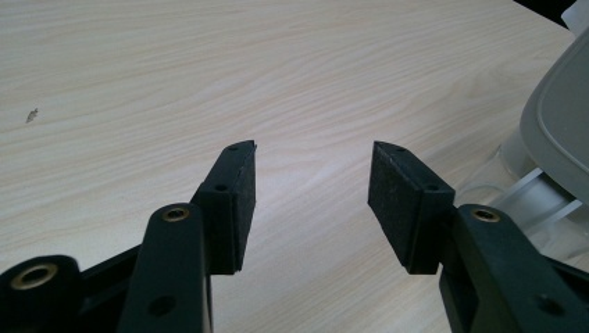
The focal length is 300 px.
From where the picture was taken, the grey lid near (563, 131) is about 128 millimeters away.
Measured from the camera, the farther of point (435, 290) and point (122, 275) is point (435, 290).
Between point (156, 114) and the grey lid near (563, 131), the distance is 267 millimeters.
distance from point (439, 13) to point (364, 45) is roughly 176 millimeters
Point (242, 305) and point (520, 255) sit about 151 millimeters from each other.
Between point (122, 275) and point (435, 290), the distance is 189 millimeters.
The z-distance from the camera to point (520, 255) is 61 millimeters.
